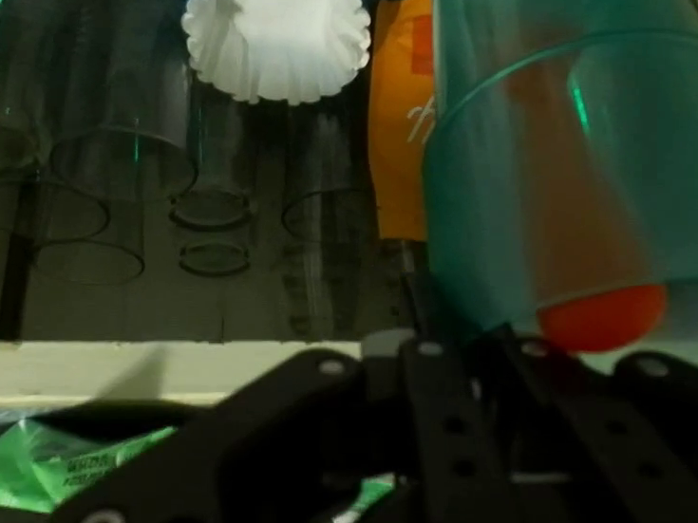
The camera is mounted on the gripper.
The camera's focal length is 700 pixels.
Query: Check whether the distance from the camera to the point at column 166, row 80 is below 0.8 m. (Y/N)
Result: Y
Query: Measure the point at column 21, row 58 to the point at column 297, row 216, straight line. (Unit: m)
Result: 0.204 m
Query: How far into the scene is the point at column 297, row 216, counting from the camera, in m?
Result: 0.493 m
